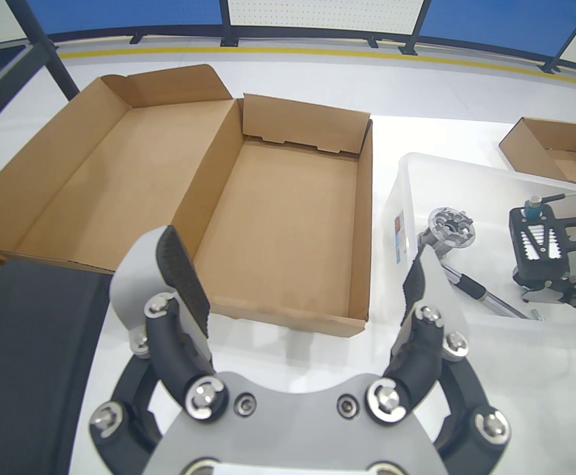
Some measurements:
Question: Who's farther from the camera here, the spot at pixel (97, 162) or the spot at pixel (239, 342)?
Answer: The spot at pixel (97, 162).

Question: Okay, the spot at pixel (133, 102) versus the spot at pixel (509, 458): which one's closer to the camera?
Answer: The spot at pixel (509, 458).

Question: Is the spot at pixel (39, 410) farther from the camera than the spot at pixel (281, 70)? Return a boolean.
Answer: False

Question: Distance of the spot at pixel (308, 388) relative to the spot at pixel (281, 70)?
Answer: 175.0 cm.

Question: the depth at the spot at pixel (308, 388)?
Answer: 25.2 cm.

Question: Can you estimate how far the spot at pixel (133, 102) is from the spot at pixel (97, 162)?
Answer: 13.1 cm.

